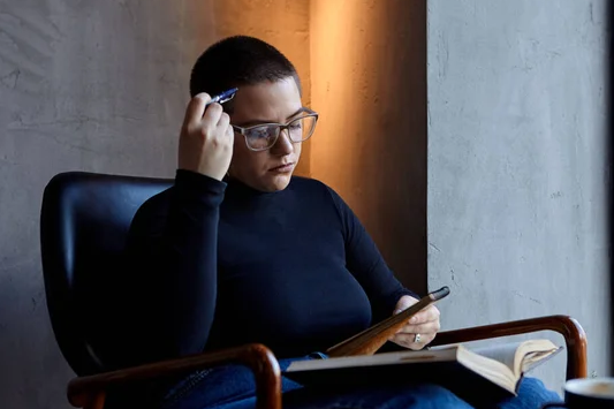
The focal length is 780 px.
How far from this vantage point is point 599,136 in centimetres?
203

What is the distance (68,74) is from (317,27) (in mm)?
735

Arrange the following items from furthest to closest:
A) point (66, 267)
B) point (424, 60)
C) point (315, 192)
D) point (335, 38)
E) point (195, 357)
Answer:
1. point (335, 38)
2. point (424, 60)
3. point (315, 192)
4. point (66, 267)
5. point (195, 357)

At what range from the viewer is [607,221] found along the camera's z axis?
79.8 inches

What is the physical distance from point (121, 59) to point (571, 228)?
122 centimetres

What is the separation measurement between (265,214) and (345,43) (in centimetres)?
92

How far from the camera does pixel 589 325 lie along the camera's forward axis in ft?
6.57

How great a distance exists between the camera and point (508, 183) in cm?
187

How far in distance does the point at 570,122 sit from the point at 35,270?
1.37 m

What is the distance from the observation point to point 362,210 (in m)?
2.06

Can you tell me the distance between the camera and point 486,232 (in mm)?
1839

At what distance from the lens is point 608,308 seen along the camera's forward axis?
2031 mm

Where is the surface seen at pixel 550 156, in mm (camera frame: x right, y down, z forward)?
(605, -120, 1946)

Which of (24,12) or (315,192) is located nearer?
(315,192)

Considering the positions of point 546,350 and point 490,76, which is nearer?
point 546,350

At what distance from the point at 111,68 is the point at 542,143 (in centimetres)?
109

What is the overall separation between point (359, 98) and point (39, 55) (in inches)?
31.8

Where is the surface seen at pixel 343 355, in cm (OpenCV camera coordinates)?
(5, 22, 115)

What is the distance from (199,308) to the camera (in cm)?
113

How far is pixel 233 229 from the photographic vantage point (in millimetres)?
1319

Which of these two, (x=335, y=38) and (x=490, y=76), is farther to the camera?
(x=335, y=38)

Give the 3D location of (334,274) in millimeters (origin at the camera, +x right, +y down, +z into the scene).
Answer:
(49, 123, 1373)

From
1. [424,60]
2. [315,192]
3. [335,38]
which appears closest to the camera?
[315,192]
